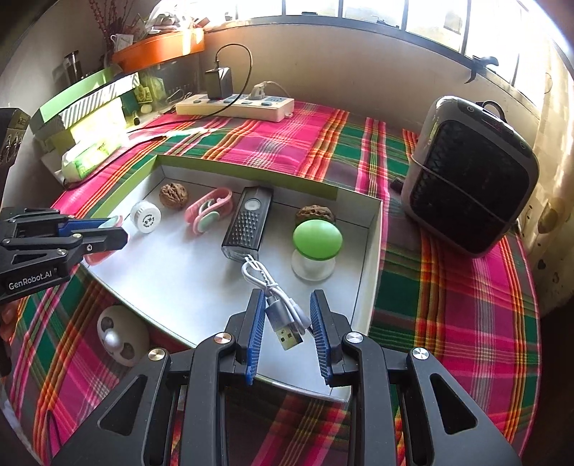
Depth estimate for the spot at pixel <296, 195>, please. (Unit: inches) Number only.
7.4
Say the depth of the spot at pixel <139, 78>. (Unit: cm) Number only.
35.4
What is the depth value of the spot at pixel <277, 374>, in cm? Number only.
11.7
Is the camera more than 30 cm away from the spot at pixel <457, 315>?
no
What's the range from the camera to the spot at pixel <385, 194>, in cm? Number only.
21.9
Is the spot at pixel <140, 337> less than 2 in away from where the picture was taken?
no
